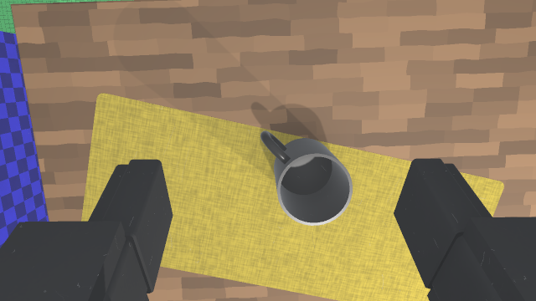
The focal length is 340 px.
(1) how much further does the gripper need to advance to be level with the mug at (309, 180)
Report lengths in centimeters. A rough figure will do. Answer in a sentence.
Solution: To be level with the mug at (309, 180), the gripper must still advance 23 cm.
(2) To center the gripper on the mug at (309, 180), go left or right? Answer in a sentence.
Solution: To bring the tool in line with the mug at (309, 180), nudge it right.
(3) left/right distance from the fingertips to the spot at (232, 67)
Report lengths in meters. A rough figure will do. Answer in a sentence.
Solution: The lateral shift required before the jaws line up with the spot at (232, 67) is 0.04 m left.
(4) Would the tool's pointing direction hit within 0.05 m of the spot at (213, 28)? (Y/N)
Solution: N.
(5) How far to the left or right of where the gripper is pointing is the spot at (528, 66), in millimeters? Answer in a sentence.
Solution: Measured sideways from the fingers, the position of the spot at (528, 66) is 315 mm right.
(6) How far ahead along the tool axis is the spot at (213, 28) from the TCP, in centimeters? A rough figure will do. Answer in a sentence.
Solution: The forward offset of the spot at (213, 28) from the gripper's fingertips along the tool axis is 32 cm.
